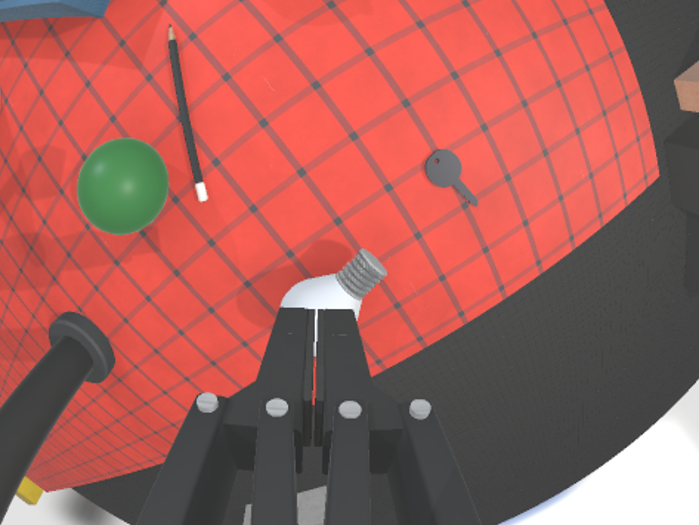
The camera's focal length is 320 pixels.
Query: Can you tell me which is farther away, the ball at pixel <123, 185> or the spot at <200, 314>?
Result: The spot at <200, 314>
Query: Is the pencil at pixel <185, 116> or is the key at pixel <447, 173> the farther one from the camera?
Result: The key
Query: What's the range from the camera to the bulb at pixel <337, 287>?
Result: Around 21.0 cm
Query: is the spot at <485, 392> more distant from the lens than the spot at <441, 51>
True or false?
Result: True
